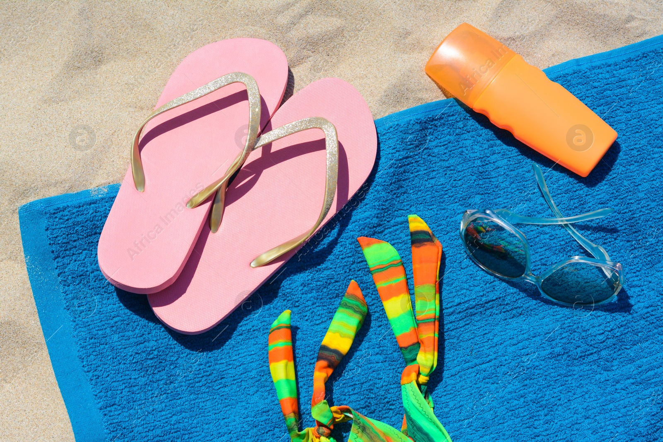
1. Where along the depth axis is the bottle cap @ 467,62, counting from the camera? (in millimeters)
476
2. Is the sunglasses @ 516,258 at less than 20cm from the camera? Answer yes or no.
No
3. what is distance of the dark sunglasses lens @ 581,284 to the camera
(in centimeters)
46.4
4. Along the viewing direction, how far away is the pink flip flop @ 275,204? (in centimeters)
48.6
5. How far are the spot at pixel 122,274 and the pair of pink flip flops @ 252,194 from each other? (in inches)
5.1
